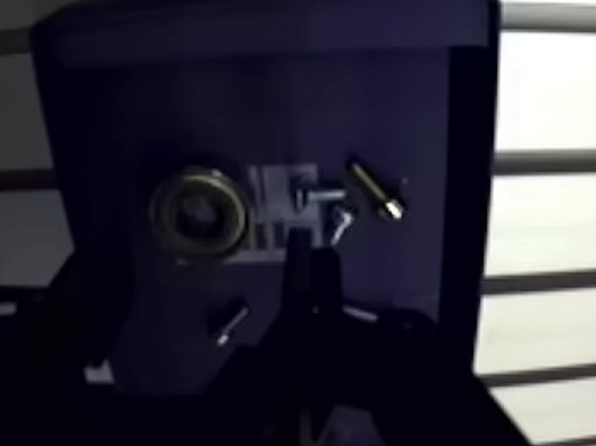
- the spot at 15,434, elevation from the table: 13.2 cm.
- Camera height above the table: 19.3 cm.
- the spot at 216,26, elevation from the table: 3.0 cm.
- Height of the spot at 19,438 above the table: 13.3 cm.
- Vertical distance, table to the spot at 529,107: 0.0 cm.
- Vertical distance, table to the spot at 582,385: 0.0 cm.
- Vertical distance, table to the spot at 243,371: 11.3 cm.
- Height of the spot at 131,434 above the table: 12.8 cm.
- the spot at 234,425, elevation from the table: 12.8 cm.
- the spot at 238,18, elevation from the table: 3.0 cm.
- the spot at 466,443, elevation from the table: 12.8 cm.
